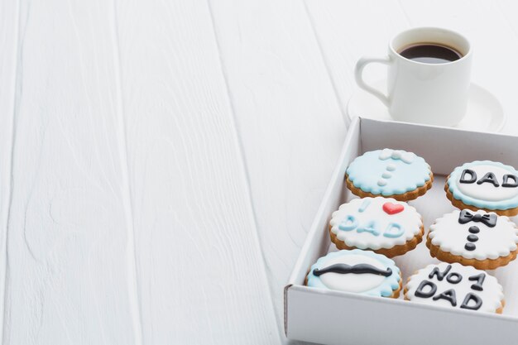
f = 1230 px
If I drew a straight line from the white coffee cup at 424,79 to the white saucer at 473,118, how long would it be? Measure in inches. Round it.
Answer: ~3 in
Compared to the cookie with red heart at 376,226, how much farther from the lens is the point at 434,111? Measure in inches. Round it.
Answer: About 6 in.
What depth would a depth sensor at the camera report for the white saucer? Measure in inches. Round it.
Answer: It's 44 in away.
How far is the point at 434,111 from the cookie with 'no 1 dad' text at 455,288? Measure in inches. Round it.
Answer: Close to 10 in.
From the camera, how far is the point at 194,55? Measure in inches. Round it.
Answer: Roughly 49 in from the viewpoint.
